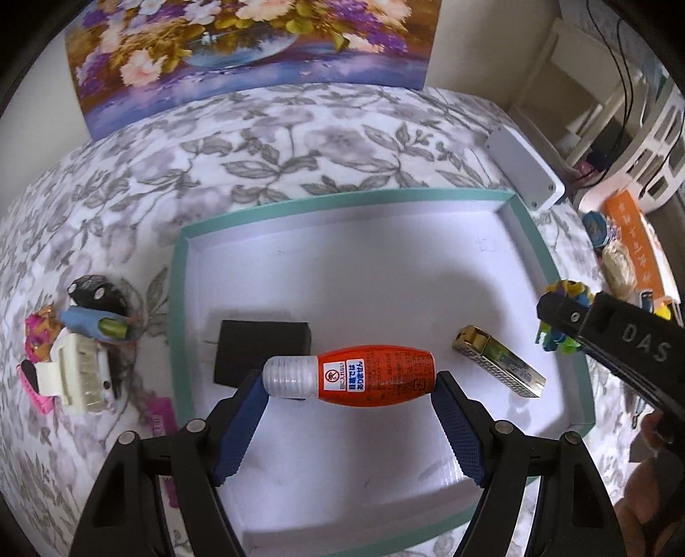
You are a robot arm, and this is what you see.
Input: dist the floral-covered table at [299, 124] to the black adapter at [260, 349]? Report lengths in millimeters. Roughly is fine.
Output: 248
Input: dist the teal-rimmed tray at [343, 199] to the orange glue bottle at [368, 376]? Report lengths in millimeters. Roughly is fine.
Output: 127
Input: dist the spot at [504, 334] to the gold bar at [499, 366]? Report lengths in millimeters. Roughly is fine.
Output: 42
